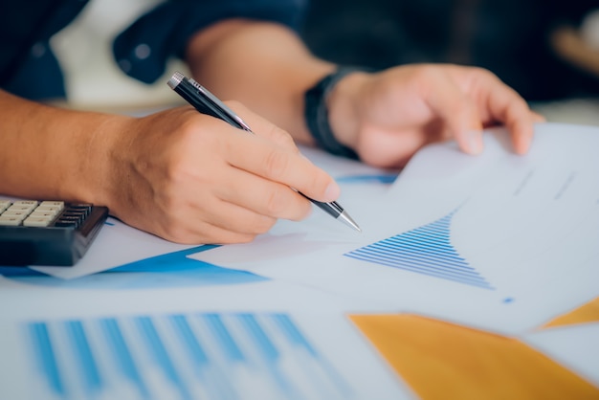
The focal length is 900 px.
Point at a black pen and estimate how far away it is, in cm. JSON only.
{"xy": [233, 120], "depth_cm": 46.2}
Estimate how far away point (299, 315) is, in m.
0.412
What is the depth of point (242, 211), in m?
0.461
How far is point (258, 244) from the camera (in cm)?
47.6
